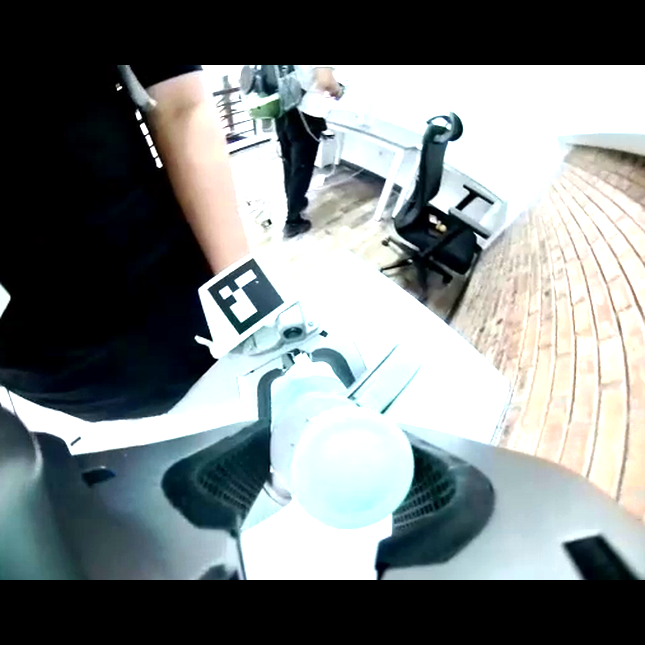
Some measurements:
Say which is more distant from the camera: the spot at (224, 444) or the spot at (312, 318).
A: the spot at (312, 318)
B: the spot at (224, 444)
A
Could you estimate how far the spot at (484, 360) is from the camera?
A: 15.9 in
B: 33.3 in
A
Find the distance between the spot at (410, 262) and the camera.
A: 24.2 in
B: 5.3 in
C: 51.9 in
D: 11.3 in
C
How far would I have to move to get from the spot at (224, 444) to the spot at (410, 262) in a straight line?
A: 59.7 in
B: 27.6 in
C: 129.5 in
A
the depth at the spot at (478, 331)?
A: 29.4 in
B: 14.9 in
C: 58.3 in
A
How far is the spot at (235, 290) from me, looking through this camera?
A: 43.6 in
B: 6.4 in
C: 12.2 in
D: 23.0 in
B
